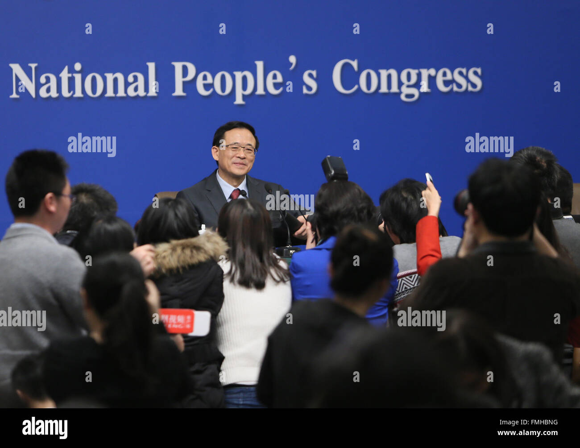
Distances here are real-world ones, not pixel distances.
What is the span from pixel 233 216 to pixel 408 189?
710mm

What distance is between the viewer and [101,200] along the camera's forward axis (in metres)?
2.40

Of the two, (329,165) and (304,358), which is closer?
(304,358)

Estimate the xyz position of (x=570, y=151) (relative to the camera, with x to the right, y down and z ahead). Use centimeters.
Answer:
(219, -57, 493)

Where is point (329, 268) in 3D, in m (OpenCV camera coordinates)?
(0.09, 0.10, 1.46)

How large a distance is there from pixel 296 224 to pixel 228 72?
6.53ft

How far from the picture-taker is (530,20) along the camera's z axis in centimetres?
488

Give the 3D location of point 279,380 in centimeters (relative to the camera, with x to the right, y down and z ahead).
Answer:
(-2, 35, 142)

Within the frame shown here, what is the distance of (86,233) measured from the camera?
1.96m

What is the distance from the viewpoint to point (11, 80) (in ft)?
16.2

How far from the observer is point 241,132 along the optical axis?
381 centimetres

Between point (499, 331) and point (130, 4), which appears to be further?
point (130, 4)

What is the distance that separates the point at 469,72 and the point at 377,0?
0.90m

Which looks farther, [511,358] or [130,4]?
[130,4]

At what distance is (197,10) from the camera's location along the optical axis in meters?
4.89

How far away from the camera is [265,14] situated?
16.1ft

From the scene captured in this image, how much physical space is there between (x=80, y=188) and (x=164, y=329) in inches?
42.2

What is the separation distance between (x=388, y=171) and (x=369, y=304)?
3.61 meters

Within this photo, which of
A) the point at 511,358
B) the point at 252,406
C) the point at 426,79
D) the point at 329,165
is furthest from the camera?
the point at 426,79

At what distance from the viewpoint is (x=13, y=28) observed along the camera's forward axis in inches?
195

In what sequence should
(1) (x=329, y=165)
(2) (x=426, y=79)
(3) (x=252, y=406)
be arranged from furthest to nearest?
1. (2) (x=426, y=79)
2. (1) (x=329, y=165)
3. (3) (x=252, y=406)

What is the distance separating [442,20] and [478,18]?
274 millimetres

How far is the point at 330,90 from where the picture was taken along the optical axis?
489 cm
